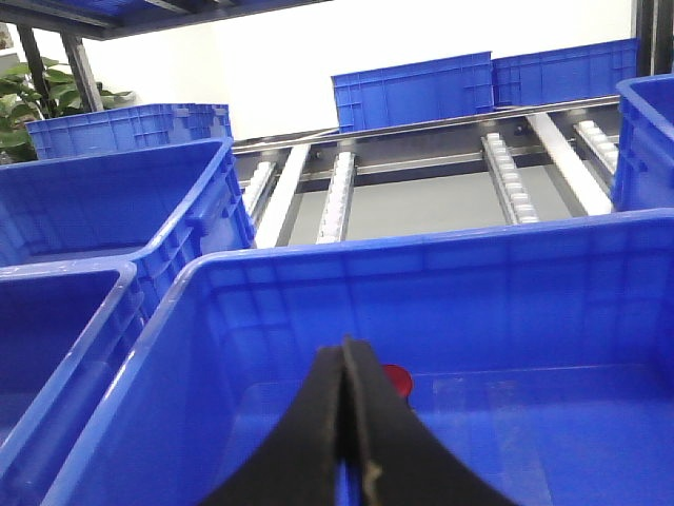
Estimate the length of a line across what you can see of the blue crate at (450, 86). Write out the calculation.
Physical span ≈ 42.3 cm
Opposite edges: (336, 105), (491, 81)
Span in the image = √((491 − 336)² + (105 − 81)²) = 157 px
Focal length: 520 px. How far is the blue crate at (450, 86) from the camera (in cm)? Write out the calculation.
Distance = focal length × physical span / span in the image = 520 × 42.3 / 157 = 140.1 cm
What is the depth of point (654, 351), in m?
0.48
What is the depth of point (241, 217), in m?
0.77
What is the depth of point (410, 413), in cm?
8.4
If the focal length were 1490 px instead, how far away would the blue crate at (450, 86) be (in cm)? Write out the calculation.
Distance = focal length × physical span / span in the image = 1490 × 42.3 / 157 = 401.4 cm
